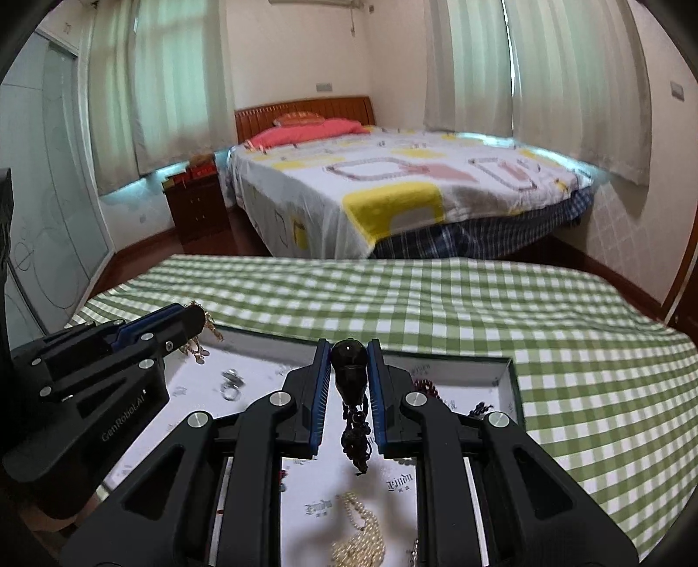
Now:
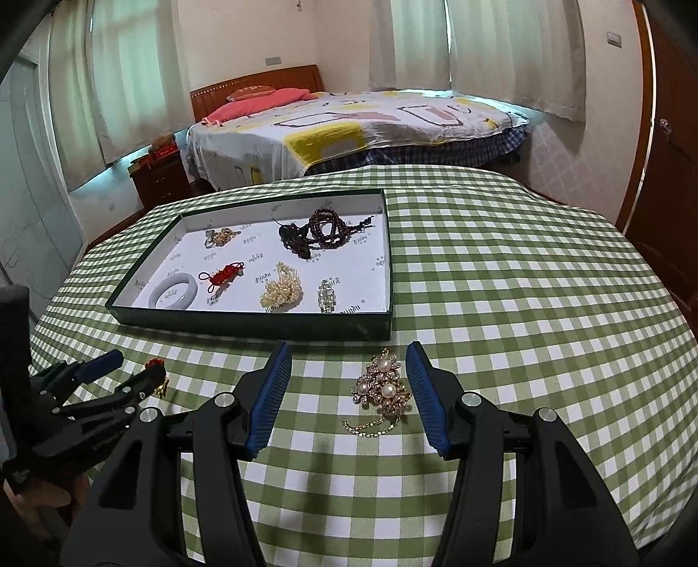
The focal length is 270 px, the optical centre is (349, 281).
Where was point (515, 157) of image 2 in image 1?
[577, 220]
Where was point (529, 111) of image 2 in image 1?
[593, 168]
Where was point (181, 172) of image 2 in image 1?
[218, 195]
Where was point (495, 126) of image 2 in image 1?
[565, 189]
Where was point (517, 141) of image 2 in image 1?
[583, 206]
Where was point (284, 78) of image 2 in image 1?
[334, 107]
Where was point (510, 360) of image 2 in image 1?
out of view
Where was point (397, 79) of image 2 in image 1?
[455, 120]
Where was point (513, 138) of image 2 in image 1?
[579, 202]
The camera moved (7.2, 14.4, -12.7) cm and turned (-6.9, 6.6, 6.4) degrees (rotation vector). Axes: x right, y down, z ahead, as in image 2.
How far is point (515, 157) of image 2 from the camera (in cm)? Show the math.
Same point in image 1: (577, 220)
Lens distortion: too large to triangulate
Estimated depth ≈ 126.4 cm
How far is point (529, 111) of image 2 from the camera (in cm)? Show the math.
Same point in image 1: (593, 168)
Lens distortion: too large to triangulate
Estimated depth ≈ 106.3 cm
